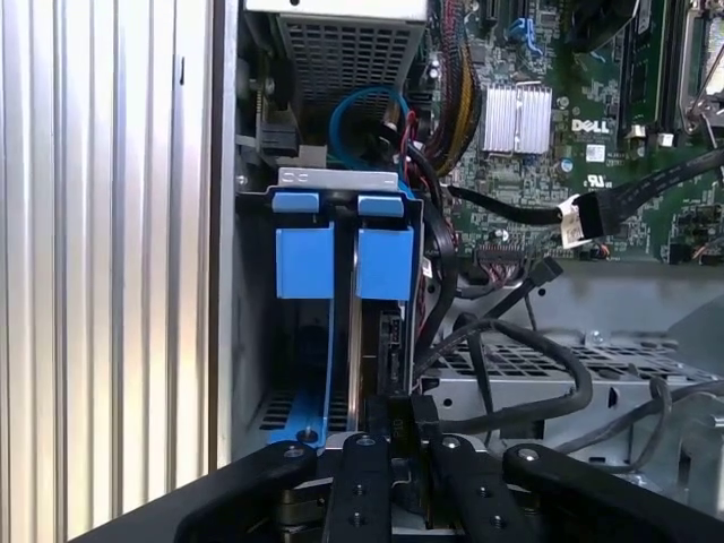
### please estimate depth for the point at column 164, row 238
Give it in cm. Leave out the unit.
31

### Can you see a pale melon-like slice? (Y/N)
N.

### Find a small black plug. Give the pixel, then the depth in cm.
column 403, row 422, 15 cm

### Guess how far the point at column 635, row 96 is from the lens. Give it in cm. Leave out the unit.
29

